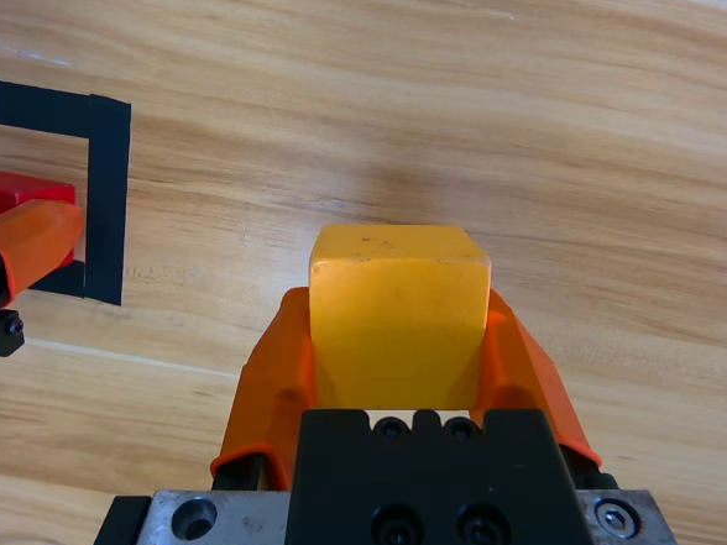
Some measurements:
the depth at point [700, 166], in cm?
22.3 cm
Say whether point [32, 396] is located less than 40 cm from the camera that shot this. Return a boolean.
True
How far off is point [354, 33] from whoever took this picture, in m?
0.217 m
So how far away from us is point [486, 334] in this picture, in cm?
11.9 cm
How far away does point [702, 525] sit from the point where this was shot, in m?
0.272 m
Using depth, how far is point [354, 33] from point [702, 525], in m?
0.328 m
